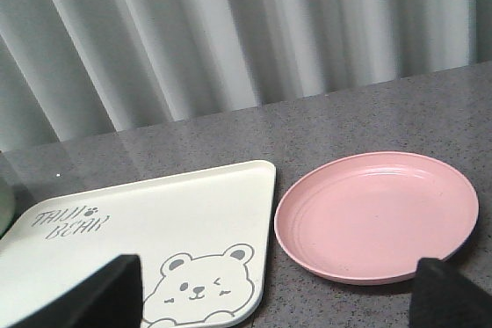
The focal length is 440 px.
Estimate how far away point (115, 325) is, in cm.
10.2
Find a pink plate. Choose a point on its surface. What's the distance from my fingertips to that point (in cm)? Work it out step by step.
Where the fingertips would meet: pixel (281, 288), depth ≈ 12.0 cm
Pink plate: pixel (358, 221), depth ≈ 45.0 cm
Ahead = object depth - fingertip depth = 45.0 - 12.0 = 33.0 cm
Right of the fingertips ≈ 7.8 cm
Down from the fingertips ≈ 1.3 cm
Total distance = √(ahead² + right² + down²) = √(33.0² + 7.8² + 1.3²) = 33.9 cm
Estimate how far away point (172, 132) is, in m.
0.79
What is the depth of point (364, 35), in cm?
72.2
